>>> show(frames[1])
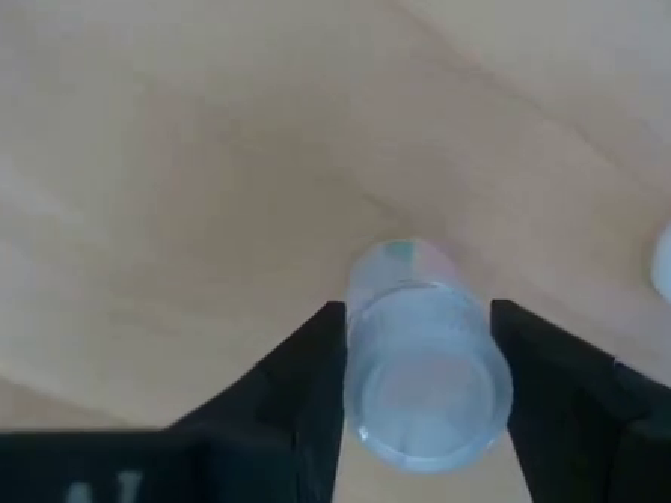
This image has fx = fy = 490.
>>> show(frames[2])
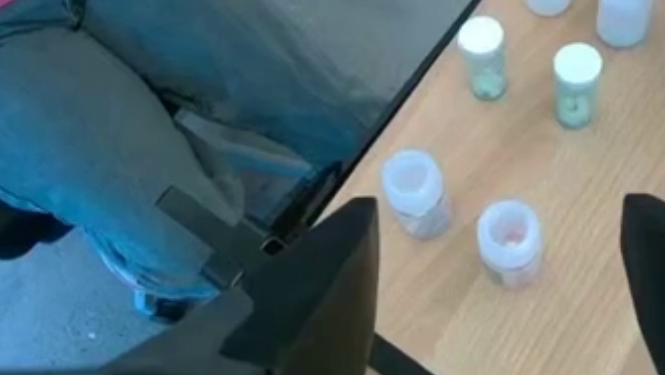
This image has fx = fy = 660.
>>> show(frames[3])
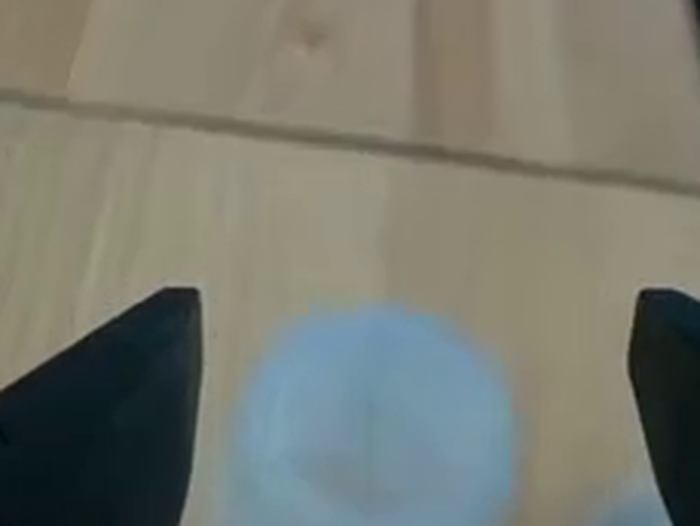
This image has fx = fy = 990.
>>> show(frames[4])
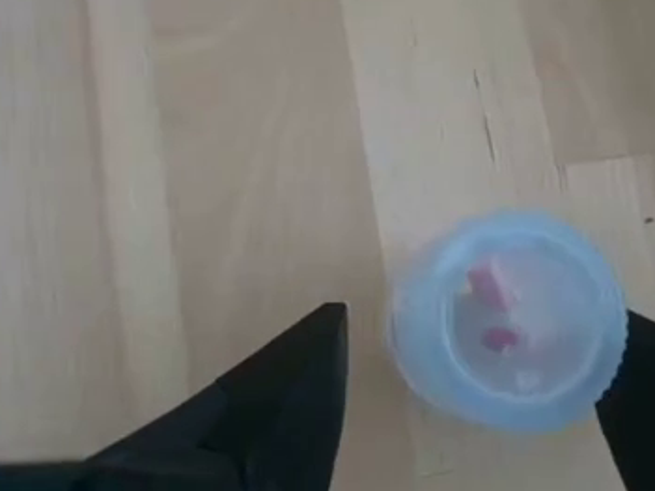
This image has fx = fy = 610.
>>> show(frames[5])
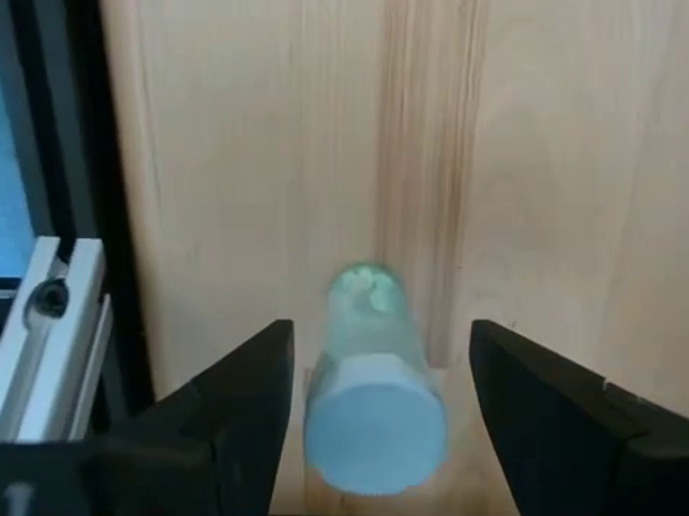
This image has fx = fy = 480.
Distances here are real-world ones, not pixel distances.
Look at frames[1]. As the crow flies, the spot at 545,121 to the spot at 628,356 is 8.9 cm.
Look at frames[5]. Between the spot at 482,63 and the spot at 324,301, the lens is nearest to the spot at 482,63.
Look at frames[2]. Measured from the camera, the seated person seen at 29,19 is 74.1 cm away.
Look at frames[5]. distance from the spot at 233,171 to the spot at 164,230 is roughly 2.9 cm
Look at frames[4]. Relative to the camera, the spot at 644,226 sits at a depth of 13.8 cm.
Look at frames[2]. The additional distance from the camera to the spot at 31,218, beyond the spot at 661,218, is 84.2 cm.
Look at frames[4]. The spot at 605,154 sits 14.1 cm from the camera.
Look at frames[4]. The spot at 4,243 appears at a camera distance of 14.5 cm.
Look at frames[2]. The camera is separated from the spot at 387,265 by 40.2 cm.
